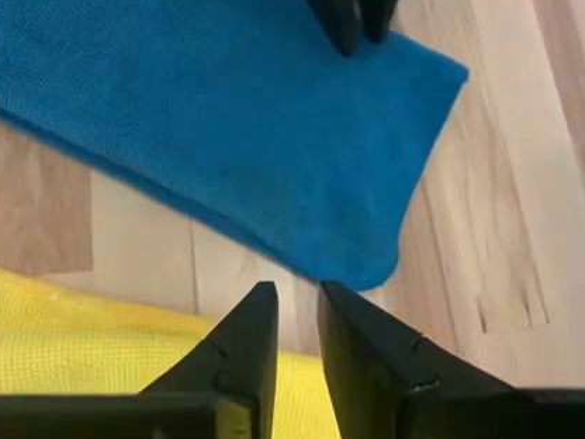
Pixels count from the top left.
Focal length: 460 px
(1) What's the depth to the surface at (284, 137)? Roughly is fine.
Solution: approximately 23 cm
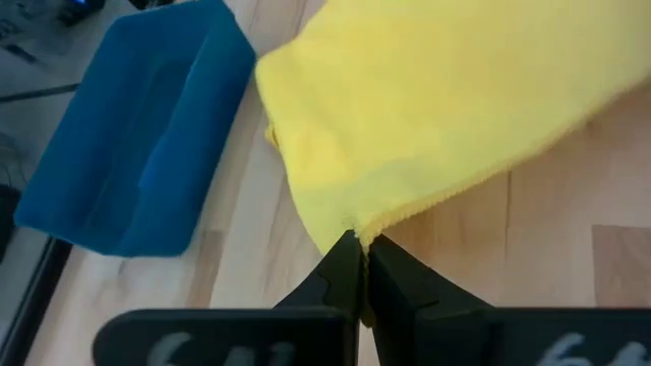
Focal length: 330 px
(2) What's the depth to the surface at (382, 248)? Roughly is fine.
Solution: approximately 9 cm
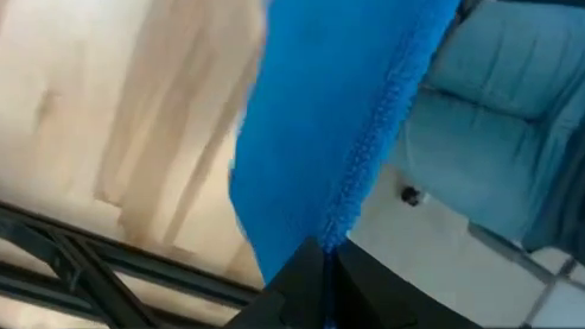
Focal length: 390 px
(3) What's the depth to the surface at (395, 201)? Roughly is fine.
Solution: approximately 128 cm
